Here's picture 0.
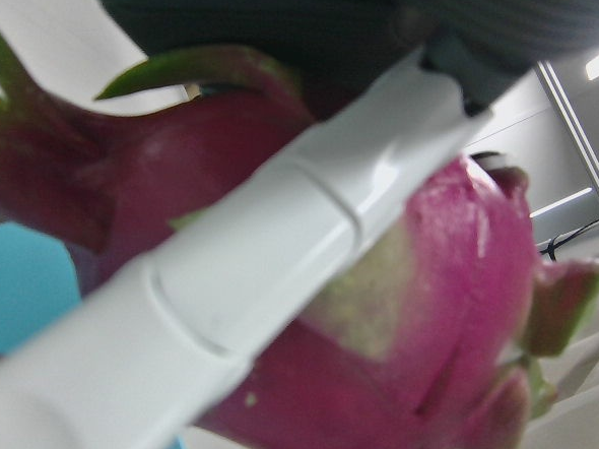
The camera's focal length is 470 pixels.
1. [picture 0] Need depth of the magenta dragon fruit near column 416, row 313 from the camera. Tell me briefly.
3.6 inches.
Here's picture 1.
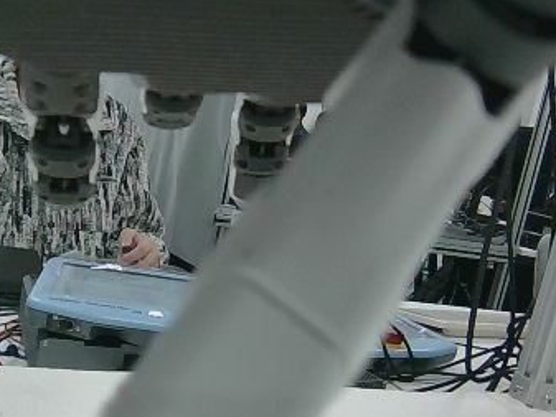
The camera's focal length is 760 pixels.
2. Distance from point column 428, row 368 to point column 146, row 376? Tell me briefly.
It comes to 39.9 inches.
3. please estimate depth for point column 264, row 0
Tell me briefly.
3.6 inches or so.
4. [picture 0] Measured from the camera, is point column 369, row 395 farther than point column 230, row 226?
yes
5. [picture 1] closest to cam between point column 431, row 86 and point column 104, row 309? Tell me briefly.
point column 431, row 86
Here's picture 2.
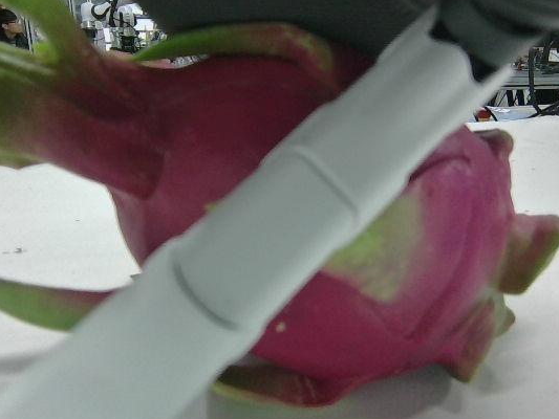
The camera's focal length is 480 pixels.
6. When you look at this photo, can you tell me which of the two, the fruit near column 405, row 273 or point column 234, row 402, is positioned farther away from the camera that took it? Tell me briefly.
Farther: point column 234, row 402
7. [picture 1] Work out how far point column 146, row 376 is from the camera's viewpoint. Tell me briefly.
The depth is 2.9 inches.
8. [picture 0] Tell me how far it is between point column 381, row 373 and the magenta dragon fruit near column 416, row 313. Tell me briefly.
About 0.5 inches, straight-line.
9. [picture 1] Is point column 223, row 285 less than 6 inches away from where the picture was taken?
yes
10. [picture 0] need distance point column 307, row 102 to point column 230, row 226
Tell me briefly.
About 1.6 inches.
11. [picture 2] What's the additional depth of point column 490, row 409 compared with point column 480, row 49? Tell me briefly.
Just about 2.6 inches.
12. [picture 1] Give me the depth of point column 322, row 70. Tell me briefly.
Point column 322, row 70 sits about 4.2 inches away.
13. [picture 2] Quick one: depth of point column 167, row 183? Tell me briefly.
Roughly 3.8 inches.
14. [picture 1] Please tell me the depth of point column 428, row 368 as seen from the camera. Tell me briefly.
Point column 428, row 368 sits about 41.1 inches away.
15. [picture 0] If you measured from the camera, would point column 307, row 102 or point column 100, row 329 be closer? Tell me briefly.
Point column 100, row 329, by the look of it.
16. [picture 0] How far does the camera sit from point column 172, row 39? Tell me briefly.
The camera is 3.8 inches from point column 172, row 39.
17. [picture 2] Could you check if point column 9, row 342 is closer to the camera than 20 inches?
yes
